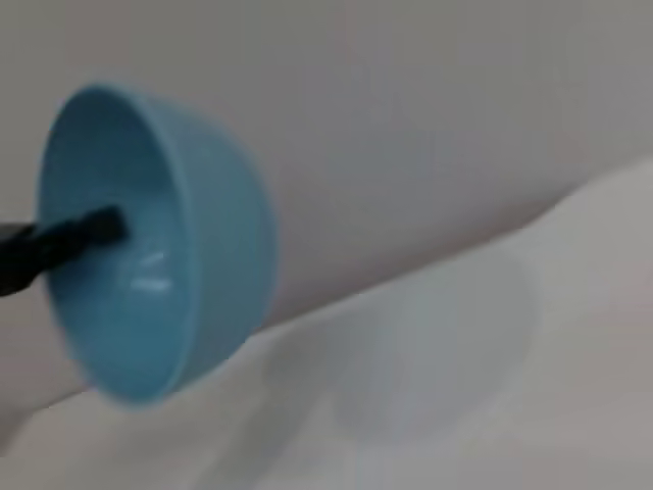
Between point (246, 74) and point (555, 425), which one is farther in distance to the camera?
point (246, 74)

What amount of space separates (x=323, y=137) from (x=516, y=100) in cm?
13.0

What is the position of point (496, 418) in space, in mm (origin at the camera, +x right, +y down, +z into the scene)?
(83, 87, 315)

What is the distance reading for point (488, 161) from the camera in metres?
0.424

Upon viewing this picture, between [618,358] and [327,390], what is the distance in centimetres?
19.9

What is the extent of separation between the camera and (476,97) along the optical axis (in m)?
0.396

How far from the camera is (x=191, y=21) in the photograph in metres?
0.397

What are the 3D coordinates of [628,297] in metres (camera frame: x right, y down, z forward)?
(0.149, 0.026, 0.315)

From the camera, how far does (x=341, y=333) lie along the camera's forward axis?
466mm

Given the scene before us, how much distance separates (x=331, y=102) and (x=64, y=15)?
18.3 cm

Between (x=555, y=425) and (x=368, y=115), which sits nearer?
(x=555, y=425)

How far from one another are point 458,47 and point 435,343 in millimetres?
182

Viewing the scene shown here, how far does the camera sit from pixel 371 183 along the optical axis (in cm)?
45.2

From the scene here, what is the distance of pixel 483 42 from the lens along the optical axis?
373 millimetres

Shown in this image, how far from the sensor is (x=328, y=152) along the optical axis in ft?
1.450

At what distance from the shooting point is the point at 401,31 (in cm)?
37.6

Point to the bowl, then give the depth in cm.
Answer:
(153, 245), 37.5 cm
